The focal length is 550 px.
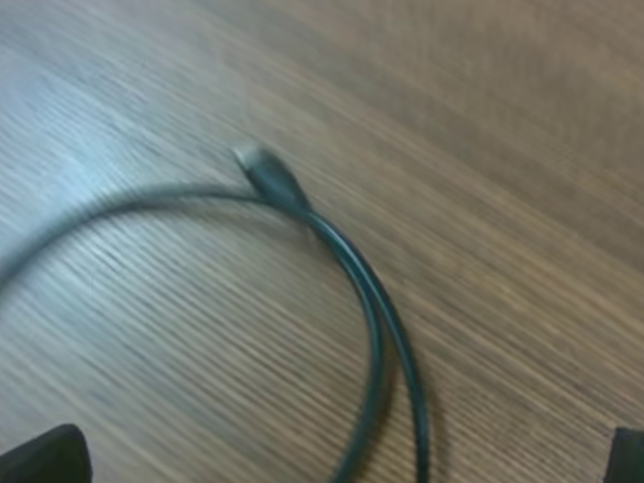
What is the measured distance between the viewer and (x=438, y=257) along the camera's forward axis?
15.1cm

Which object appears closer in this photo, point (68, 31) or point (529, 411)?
point (529, 411)

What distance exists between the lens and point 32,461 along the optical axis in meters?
0.080

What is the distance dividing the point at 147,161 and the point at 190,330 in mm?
50

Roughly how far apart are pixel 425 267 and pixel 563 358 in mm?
44

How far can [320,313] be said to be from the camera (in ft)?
0.475

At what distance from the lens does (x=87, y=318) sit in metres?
0.143

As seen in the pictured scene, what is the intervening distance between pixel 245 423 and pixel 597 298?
0.331ft

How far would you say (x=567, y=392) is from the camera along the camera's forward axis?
5.48 inches

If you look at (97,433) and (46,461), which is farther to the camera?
(97,433)

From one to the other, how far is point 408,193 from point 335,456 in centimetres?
7.4

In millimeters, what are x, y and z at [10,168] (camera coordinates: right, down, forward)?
(-85, -20, 156)

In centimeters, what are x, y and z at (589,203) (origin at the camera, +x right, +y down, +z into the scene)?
(8.0, -1.1, 15.9)

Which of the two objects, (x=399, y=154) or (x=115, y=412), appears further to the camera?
(x=399, y=154)

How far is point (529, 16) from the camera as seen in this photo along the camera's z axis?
0.597 ft

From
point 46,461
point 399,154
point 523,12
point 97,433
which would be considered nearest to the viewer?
point 46,461

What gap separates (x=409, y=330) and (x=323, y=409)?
0.100ft

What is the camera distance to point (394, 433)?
5.30 inches

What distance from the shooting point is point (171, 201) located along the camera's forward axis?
15.4cm

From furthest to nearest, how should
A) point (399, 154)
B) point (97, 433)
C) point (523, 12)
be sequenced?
1. point (523, 12)
2. point (399, 154)
3. point (97, 433)

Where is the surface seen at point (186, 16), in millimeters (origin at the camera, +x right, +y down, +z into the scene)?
(-42, -71, 176)

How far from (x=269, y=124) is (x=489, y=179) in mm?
67

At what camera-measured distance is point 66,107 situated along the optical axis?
16.4 centimetres
